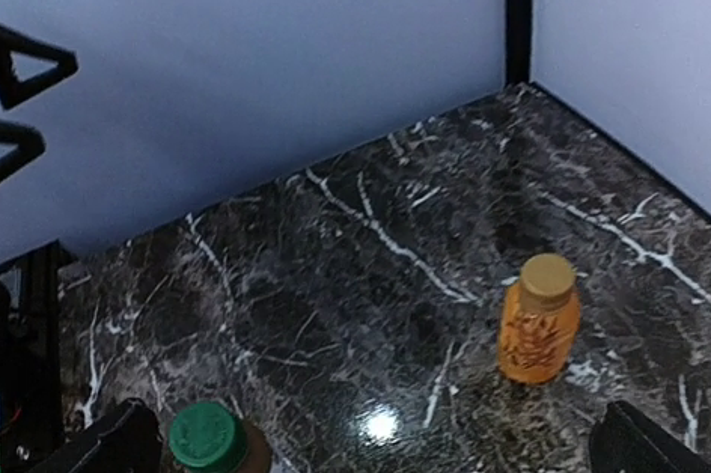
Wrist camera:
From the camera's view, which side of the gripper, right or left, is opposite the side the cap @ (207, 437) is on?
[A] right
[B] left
[A]
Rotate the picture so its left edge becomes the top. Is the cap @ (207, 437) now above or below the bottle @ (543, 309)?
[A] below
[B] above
[B]
